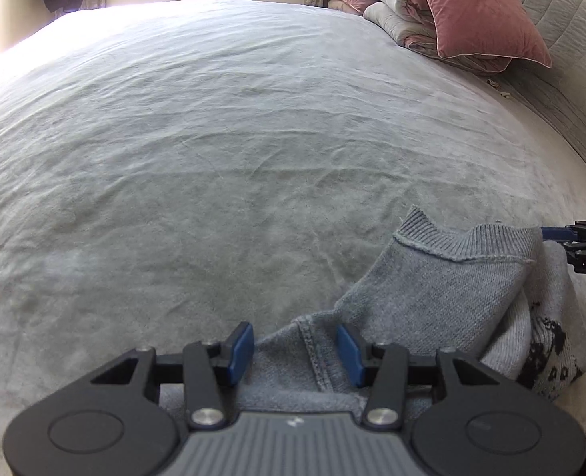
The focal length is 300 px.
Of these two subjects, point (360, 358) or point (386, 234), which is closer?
point (360, 358)

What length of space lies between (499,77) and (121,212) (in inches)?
52.24

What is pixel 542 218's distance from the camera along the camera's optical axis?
0.305 m

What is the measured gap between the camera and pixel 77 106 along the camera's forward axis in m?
0.282

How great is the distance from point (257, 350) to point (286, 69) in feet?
1.396

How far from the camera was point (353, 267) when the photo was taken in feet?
0.648

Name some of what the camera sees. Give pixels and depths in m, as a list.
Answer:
- bed (238, 157): 0.249 m

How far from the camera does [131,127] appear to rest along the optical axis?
0.260m

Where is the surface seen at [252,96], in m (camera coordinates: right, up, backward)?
(-0.049, 0.173, -0.334)

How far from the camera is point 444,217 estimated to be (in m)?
0.250

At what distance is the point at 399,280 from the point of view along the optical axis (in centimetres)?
15.3

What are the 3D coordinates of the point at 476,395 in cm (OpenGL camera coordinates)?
(4.7, -3.9, -5.8)

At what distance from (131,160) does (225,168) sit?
8.6 centimetres

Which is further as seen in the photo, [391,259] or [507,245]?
[391,259]

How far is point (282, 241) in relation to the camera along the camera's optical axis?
199mm

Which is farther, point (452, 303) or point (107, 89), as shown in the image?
point (107, 89)

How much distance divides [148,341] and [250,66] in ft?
1.358

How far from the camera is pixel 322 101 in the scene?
354 millimetres
